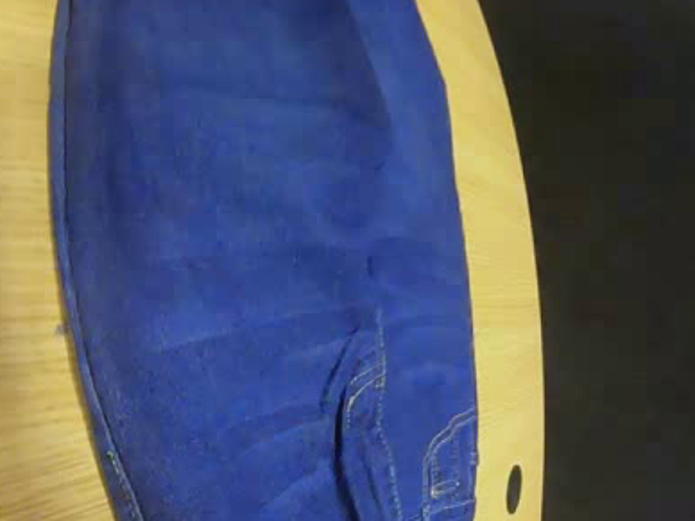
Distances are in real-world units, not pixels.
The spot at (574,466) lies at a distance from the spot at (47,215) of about 45.2 cm.
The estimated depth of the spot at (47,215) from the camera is 11.2 cm.
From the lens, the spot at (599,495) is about 39.1 cm away.
